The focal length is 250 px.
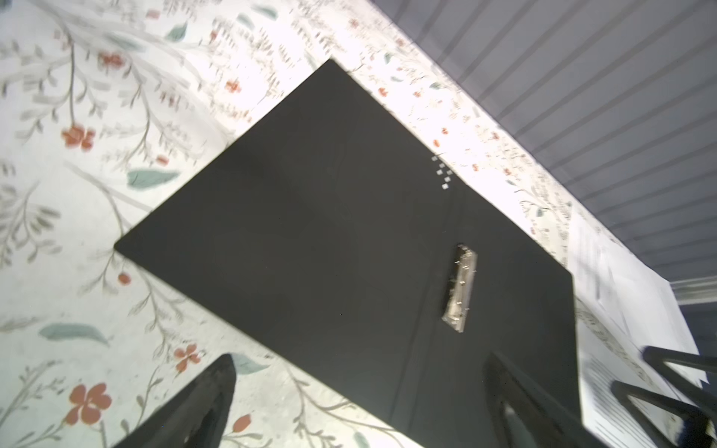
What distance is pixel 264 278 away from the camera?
7.83 inches

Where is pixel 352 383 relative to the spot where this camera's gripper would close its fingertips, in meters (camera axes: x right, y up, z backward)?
(-0.005, -0.069, -0.107)

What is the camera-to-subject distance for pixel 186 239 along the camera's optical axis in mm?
183

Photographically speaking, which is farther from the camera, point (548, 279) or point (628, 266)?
point (628, 266)

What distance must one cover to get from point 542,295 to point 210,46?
1.666 feet

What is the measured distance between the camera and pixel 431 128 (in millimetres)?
391

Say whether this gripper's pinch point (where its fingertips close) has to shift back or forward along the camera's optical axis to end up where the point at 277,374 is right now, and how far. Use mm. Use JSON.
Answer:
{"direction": "forward", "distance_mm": 87}

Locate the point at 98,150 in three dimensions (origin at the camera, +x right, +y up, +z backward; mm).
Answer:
(-186, 49, -179)

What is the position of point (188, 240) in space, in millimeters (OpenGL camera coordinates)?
(-125, -11, -184)

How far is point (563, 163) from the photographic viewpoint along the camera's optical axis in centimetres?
55.6

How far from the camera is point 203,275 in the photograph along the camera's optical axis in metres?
0.18

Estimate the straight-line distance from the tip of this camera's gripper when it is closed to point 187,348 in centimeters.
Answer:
13.3

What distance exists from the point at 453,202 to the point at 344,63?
23.5 cm

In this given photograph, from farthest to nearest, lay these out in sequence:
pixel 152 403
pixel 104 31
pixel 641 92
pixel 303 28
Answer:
pixel 641 92, pixel 303 28, pixel 104 31, pixel 152 403

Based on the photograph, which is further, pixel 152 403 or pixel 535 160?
pixel 535 160

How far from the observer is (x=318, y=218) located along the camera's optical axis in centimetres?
23.9

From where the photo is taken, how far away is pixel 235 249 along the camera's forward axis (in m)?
0.20

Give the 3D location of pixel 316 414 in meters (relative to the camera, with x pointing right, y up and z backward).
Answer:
(-0.031, -0.130, -0.184)

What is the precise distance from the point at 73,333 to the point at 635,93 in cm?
75.0

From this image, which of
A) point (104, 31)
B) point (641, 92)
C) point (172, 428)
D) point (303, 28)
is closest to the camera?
point (172, 428)

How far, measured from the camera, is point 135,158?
0.617 ft

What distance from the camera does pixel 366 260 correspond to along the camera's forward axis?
0.814 ft

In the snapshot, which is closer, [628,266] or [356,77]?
[356,77]

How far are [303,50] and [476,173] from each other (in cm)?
30.2

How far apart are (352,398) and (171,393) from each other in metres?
0.12

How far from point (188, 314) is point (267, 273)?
5.7 centimetres

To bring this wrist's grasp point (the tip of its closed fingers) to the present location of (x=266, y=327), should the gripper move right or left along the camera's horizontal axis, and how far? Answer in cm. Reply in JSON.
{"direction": "left", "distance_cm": 6.8}
